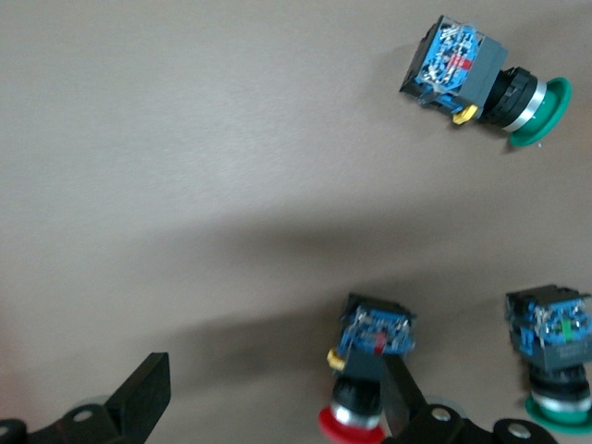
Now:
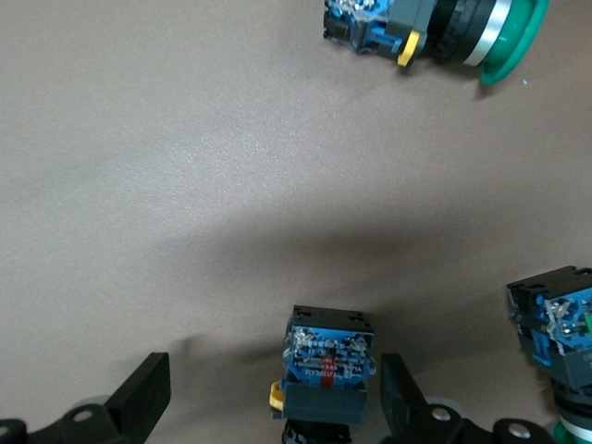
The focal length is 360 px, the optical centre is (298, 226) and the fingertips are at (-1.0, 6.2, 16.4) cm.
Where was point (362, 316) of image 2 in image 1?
[400, 305]
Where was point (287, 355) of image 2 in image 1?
[350, 330]
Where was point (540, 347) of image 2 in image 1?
[526, 341]
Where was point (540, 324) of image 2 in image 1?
[529, 324]
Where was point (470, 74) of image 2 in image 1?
[502, 134]
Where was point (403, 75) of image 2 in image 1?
[453, 128]
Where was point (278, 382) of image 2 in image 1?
[336, 349]
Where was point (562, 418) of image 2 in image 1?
[533, 392]
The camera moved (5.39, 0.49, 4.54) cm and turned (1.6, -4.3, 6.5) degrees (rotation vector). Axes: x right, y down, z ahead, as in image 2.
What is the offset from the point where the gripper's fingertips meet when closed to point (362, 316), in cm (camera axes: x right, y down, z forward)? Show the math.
Match in image 1: (400, 305)
Lens distortion: small
Corrected for the turn = (400, 305) rotated by (-1.6, 4.3, -6.5) degrees = (440, 304)
Shift in x = 440 - 362 = 78 px
Pixels from centre = 440 - 298 = 142 px
Depth = (focal length * move right - pixels from centre * move ahead) / shift = (360 * 5.39 - 142 * 4.54) / 78 = (1940.4 - 644.68) / 78 = 1295.72 / 78 = 16.6 cm
Right of the camera = (x - centre x) * depth / focal length = (362 - 298) * 16.6 / 360 = 3.0 cm
Down from the camera = (y - centre y) * depth / focal length = (316 - 226) * 16.6 / 360 = 4.2 cm
Offset = (right, down, depth) - fingertips = (3.0, 4.2, 16.6) - (-1.0, 6.2, 16.4) = (4.0, -2.0, 0.2) cm
If I closed now, would that point be between the fingertips? no
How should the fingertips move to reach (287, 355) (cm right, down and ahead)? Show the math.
Match in image 1: (350, 330)
Lens distortion: small
Corrected for the turn = (350, 330) rotated by (-1.6, 4.3, -6.5) degrees = (391, 334)
Shift in x = 391 - 287 = 104 px
Pixels from centre = 391 - 298 = 93 px
Depth = (focal length * move right - pixels from centre * move ahead) / shift = (360 * 5.39 - 93 * 4.54) / 104 = (1940.4 - 422.22) / 104 = 1518.18 / 104 = 14.6 cm
Right of the camera = (x - centre x) * depth / focal length = (287 - 298) * 14.6 / 360 = -0.4 cm
Down from the camera = (y - centre y) * depth / focal length = (355 - 226) * 14.6 / 360 = 5.2 cm
Offset = (right, down, depth) - fingertips = (-0.4, 5.2, 14.6) - (-1.0, 6.2, 16.4) = (0.6, -1.0, -1.8) cm
If I closed now, would that point be between the fingertips? maybe
